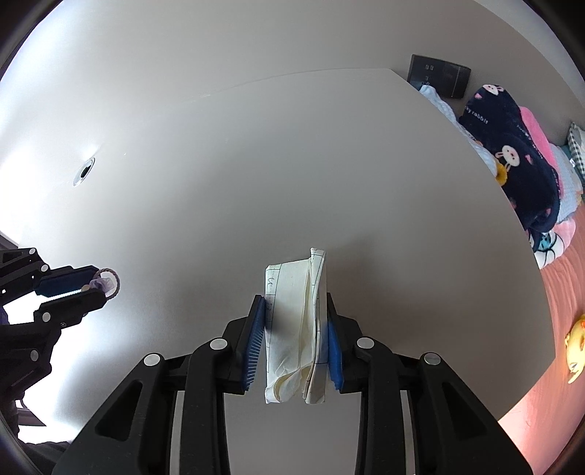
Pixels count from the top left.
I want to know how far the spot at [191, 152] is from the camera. 0.220 m
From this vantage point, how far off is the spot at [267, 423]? 0.115 m
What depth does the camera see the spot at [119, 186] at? 0.220 m
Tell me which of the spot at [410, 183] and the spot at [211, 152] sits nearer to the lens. the spot at [410, 183]
